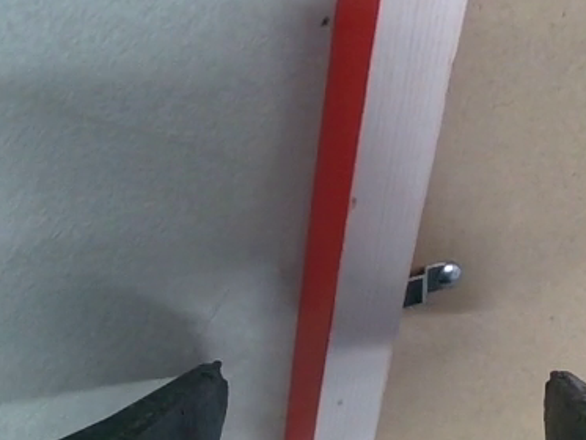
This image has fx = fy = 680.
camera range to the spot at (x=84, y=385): 0.15 meters.
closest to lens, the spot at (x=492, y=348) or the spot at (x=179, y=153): The spot at (x=179, y=153).
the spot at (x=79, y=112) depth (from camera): 0.12 meters.
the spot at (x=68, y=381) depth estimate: 0.15 meters.
